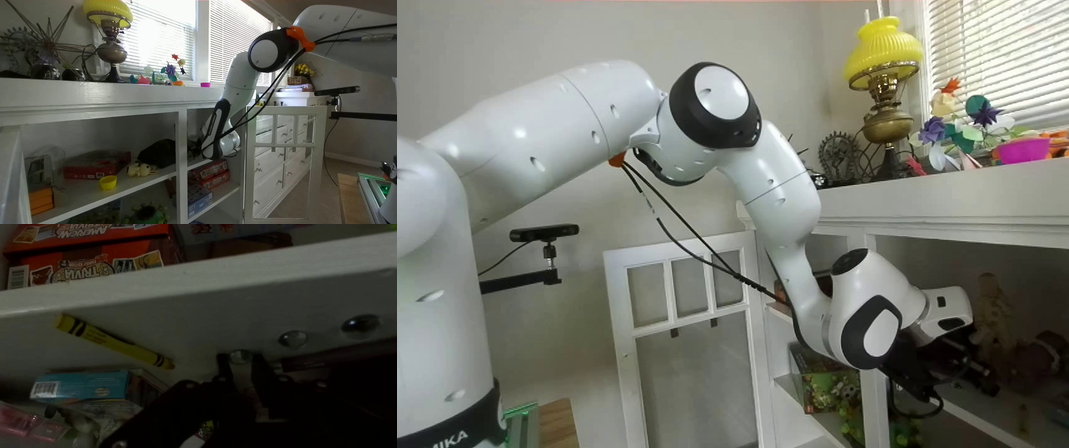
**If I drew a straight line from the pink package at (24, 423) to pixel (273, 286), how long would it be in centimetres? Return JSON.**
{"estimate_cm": 26.8}

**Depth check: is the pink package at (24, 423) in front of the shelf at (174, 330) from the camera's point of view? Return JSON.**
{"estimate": false}

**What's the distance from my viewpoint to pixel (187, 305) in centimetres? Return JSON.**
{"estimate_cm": 11.8}

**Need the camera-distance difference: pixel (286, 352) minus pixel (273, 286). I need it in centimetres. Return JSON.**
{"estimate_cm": 5.8}

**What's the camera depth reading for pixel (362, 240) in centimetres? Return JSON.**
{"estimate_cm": 10.2}

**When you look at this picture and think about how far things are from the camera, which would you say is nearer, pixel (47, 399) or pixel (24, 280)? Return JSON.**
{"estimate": "pixel (47, 399)"}

